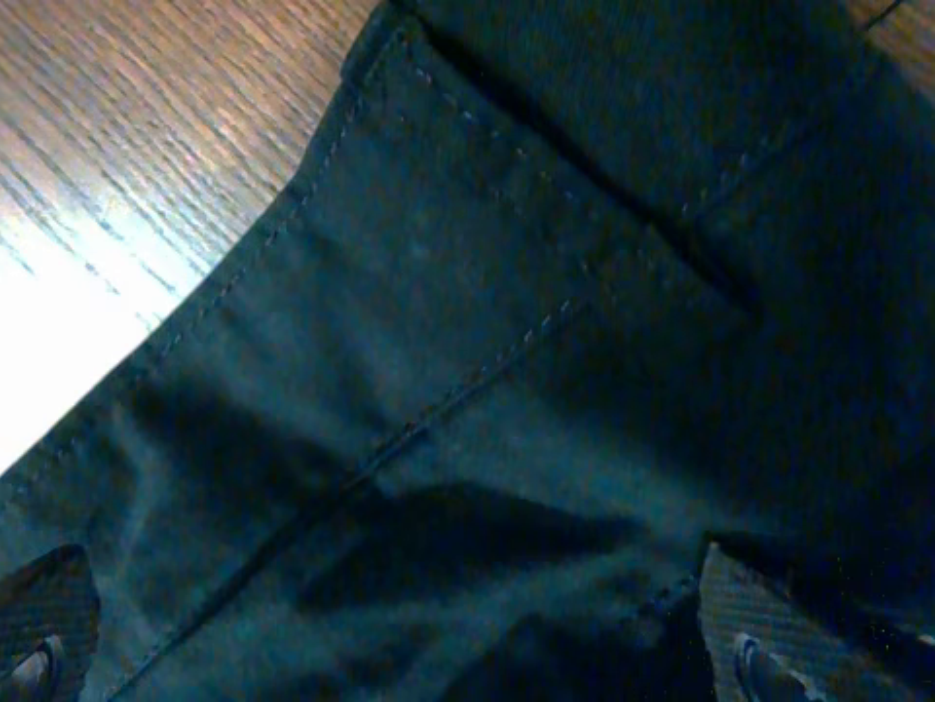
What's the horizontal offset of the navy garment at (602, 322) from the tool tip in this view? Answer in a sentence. The sideways correction needed to align the end effector with the navy garment is 3.3 cm right.
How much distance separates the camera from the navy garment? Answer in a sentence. Along the camera's viewing axis, the navy garment is 10.1 cm out.
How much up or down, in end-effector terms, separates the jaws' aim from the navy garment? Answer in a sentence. From the hand camera's perspective, the navy garment is offset from the gripper centerline by 3.2 cm up.
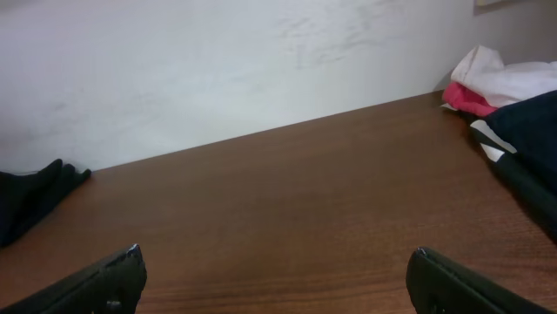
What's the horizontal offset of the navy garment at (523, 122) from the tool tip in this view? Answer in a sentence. The sideways correction needed to align the end effector with the navy garment at (523, 122) is 29.9 cm right.
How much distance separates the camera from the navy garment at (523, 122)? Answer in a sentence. Along the camera's viewing axis, the navy garment at (523, 122) is 34.0 cm out.
